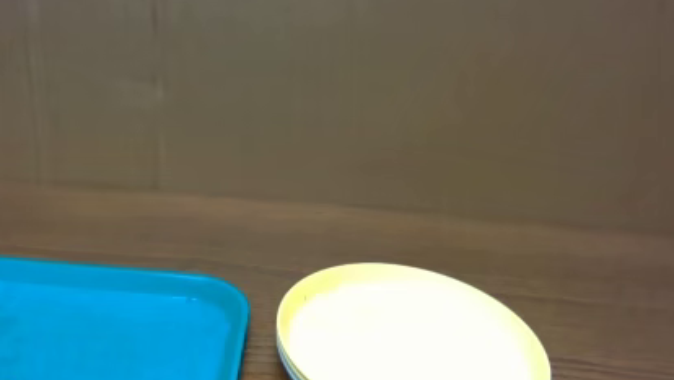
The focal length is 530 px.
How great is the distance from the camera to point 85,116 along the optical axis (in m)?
0.59

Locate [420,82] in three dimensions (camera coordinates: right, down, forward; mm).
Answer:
(88, -115, 594)

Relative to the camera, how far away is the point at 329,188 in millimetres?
632

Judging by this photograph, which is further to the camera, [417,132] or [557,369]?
[417,132]

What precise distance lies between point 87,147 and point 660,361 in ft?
1.97

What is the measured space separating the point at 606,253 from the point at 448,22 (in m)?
0.30

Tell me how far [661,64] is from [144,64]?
1.803 feet

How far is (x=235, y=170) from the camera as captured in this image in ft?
2.04

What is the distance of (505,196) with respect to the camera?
2.112ft

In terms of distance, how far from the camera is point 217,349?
1.208 feet

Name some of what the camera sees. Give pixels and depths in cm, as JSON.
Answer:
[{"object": "cardboard wall", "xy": [407, 59], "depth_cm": 58.5}]

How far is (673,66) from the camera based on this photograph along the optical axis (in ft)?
1.97

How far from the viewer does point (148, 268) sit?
46.2 centimetres

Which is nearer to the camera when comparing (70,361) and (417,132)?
(70,361)

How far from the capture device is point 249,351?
0.38m

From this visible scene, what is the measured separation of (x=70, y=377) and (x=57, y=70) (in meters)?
0.39

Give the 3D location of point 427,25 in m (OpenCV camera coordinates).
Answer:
(0.091, -0.170, 0.573)

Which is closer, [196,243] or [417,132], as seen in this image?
[196,243]
